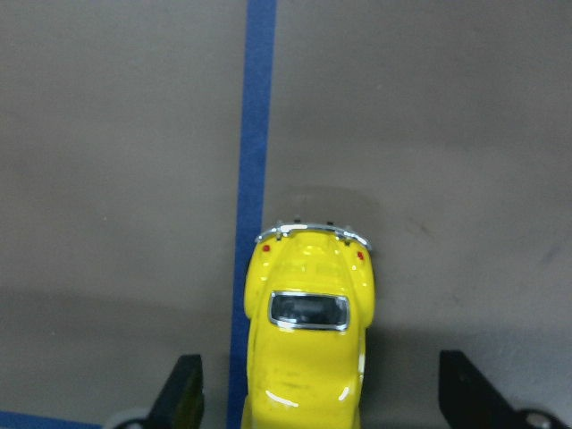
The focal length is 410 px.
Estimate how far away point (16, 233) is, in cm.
17.4
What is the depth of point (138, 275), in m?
0.174
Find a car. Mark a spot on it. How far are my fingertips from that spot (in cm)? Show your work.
Where the fingertips would meet: at (319, 366), depth ≈ 16.0 cm
Car: at (310, 286), depth ≈ 13.5 cm
Ahead = object depth − fingertip depth = 13.5 − 16.0 = -2.5 cm
Right of the fingertips ≈ -0.5 cm
Down from the fingertips ≈ -3.6 cm
Straight-line distance = √(ahead² + right² + down²) = √((-2.5)² + (-0.5)² + (-3.6)²) = 4.4 cm
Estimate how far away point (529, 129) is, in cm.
14.8
